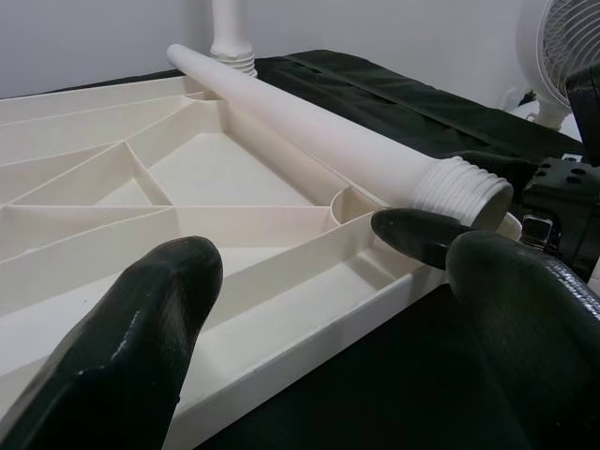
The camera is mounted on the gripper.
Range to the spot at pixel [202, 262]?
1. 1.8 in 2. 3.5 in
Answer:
2
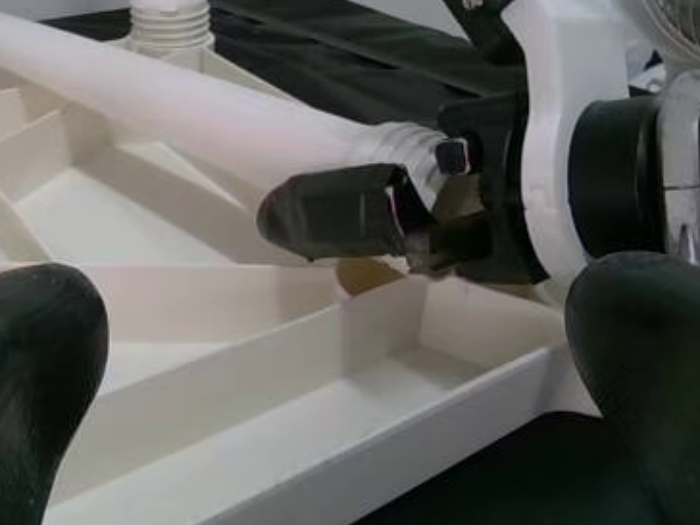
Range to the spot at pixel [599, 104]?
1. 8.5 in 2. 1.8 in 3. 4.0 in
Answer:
1
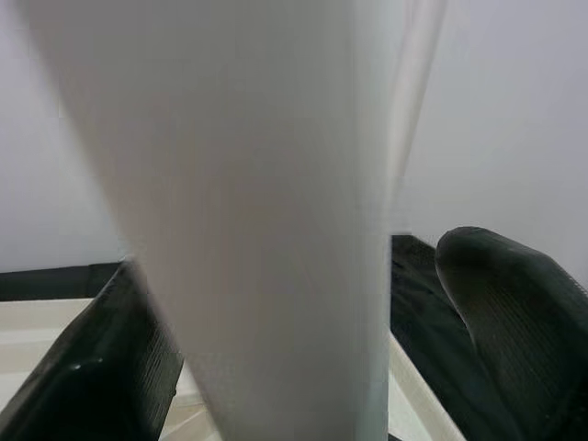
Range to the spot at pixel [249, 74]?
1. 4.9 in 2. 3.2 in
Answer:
2
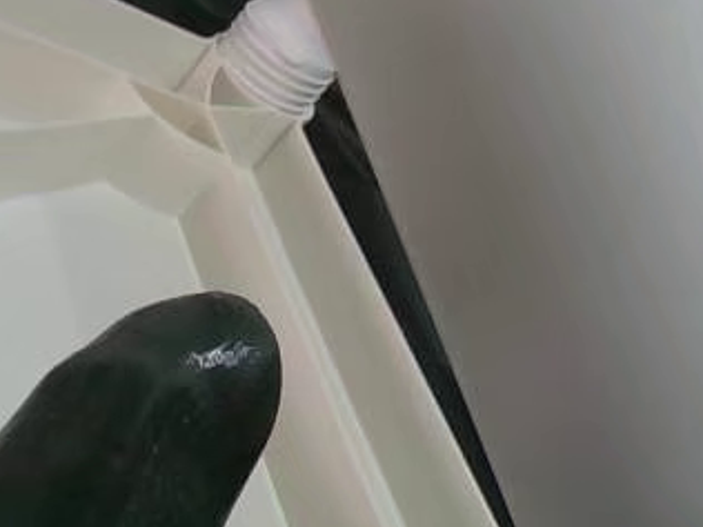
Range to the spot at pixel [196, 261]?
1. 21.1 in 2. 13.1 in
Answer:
2
